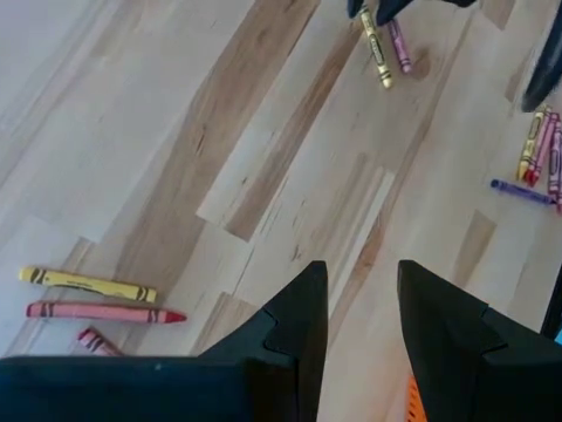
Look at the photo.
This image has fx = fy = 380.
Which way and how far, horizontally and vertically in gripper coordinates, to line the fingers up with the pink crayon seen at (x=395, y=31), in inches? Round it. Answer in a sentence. In the gripper's frame, pointing the fingers straight at the pink crayon seen at (x=395, y=31) calls for a shift of 2 in right and 4 in up.
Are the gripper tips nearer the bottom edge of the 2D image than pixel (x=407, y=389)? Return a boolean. False.
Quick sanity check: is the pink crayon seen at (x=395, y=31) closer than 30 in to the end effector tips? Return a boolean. True
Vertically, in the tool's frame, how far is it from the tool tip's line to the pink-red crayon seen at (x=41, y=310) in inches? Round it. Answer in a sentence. Viewed through the wrist-mounted camera, the pink-red crayon seen at (x=41, y=310) is displaced vertically from the gripper's boresight by 3 in down.
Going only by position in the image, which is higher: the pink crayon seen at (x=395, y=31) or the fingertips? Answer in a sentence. In the image, the pink crayon seen at (x=395, y=31) appears higher than the fingertips.
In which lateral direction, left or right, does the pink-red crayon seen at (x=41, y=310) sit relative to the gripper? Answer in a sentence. To bring the tool in line with the pink-red crayon seen at (x=41, y=310), nudge it left.
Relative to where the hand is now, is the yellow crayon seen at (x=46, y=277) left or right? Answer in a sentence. The lateral correction needed for the yellow crayon seen at (x=46, y=277) is to the left.
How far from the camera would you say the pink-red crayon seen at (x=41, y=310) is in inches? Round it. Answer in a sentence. In camera coordinates, the pink-red crayon seen at (x=41, y=310) has a depth of 9 in.
